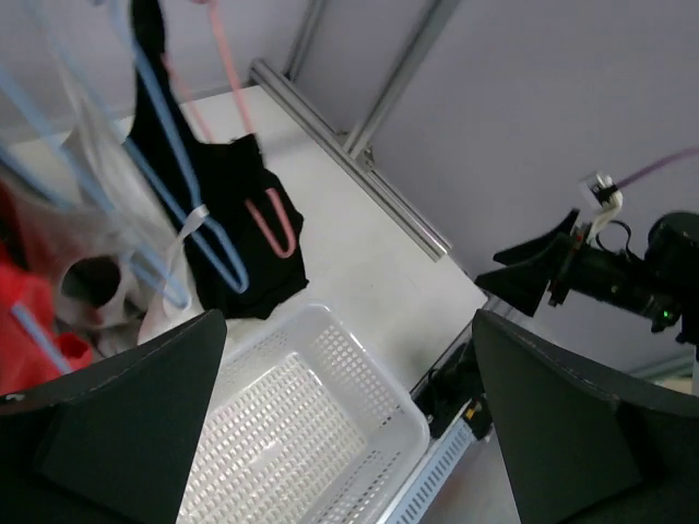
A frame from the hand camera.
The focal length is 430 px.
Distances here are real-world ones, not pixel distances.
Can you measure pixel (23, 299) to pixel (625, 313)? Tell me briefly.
The 3D distance between pixel (23, 299) and pixel (625, 313) comes to 0.920 meters.
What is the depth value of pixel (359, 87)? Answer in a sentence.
Seen from the camera, pixel (359, 87) lies at a depth of 0.950 meters.
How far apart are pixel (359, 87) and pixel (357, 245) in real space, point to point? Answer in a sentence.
Measured point to point, pixel (359, 87) and pixel (357, 245) are 0.372 meters apart.
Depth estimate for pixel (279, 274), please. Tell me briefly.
The camera depth at pixel (279, 274) is 0.709 meters.
